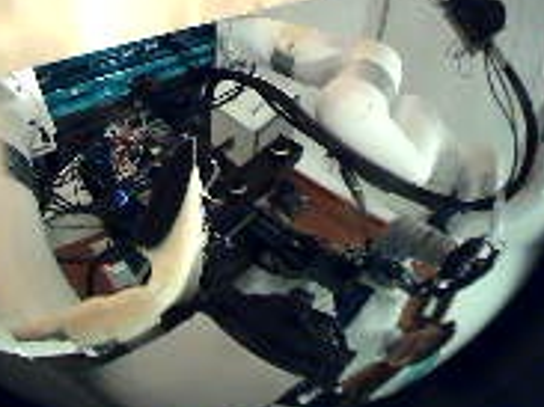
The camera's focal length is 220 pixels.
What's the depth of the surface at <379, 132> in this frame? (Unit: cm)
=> 27.0
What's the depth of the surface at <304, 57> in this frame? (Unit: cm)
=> 31.0
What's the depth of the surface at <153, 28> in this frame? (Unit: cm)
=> 19.6
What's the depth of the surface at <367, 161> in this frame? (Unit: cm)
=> 28.3
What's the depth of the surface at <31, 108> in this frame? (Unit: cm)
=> 18.4
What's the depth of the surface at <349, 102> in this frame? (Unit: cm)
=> 26.3
